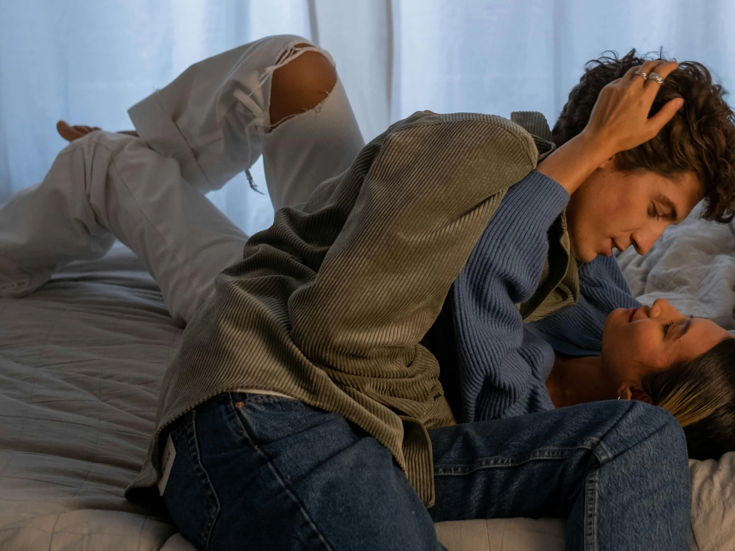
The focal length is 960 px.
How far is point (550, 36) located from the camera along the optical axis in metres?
2.74

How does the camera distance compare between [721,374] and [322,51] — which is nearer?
[721,374]

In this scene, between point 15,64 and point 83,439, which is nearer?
point 83,439

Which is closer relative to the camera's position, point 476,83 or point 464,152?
point 464,152

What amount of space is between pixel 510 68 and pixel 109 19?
1.11 metres

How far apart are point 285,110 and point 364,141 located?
0.31 metres

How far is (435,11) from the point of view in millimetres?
2662

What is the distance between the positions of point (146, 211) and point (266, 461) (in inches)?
36.4

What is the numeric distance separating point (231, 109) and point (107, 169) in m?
0.25

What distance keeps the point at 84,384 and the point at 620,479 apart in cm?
83

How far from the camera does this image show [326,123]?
1.74 m

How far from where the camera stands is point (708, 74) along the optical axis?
1266mm

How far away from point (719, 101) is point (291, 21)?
1.63 metres

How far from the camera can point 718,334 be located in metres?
1.30

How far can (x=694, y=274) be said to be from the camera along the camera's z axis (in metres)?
1.83

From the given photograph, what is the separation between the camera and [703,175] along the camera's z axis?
1.23m

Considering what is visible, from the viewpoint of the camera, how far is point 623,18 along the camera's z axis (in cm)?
273

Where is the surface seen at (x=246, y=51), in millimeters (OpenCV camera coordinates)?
(-226, -420, 1795)

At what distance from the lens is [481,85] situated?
2740mm

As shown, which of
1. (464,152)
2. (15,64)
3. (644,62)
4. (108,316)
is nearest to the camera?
(464,152)

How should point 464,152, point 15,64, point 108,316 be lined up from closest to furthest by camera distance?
1. point 464,152
2. point 108,316
3. point 15,64

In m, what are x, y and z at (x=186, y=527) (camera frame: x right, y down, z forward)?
(-0.18, 0.25, 1.00)

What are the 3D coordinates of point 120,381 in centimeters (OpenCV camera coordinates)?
(-37, 16, 147)
